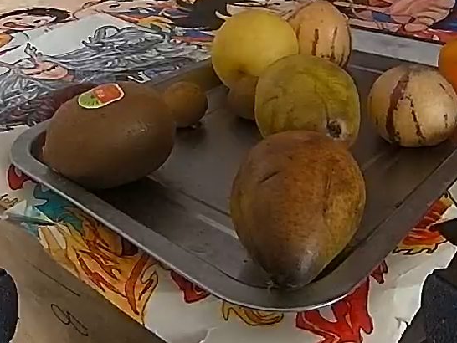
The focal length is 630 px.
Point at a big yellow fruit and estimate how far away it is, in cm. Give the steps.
Position in the image: (251, 43)
Endpoints: (213, 65), (286, 21)
Apparent span = sqrt((286 - 213)**2 + (65 - 21)**2) = 85 px
Actual span ~ 5.5 cm
Depth = focal length * actual span / apparent span = 630 * 5.5 / 85 = 40.8 cm
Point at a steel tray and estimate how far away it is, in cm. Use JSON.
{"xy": [177, 212], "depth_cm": 28.5}
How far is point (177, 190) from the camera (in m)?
0.304
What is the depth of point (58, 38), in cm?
50.5
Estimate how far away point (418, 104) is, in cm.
31.4
